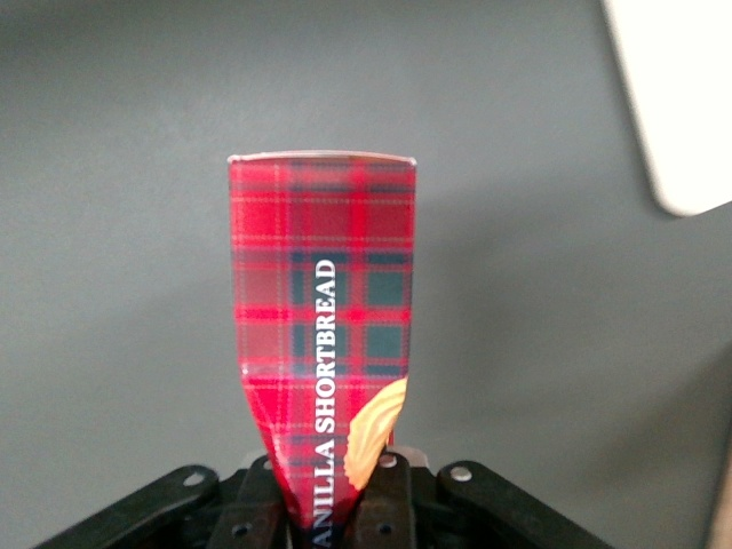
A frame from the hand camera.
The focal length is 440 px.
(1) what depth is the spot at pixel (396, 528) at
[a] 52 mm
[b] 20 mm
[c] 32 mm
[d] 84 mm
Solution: d
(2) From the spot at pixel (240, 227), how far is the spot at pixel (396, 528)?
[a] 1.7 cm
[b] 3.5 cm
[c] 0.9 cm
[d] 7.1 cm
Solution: d
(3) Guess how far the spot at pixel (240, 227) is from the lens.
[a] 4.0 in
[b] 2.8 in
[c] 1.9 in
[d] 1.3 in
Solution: a
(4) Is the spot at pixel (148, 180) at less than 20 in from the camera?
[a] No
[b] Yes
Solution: b
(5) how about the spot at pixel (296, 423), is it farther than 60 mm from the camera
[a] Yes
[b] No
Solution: a
